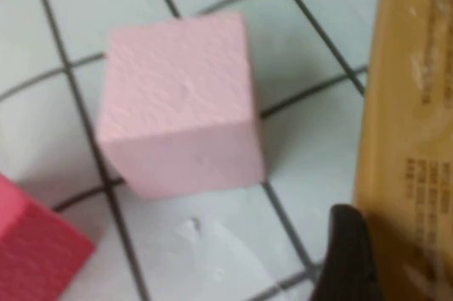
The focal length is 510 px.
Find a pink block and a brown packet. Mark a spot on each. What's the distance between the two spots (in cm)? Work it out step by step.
Pink block: pixel (178, 131), depth ~ 11.8 cm
Brown packet: pixel (450, 177), depth ~ 12.8 cm
Gap across the image ~ 6.7 cm
Depth gap = 12.8 - 11.8 = 1.0 cm
Total distance = sqrt(gap across the image**2 + depth gap**2) = sqrt(6.7**2 + 1.0**2) = 6.8 cm
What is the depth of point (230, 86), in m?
0.12
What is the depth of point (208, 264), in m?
0.14
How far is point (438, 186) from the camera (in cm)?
12.7
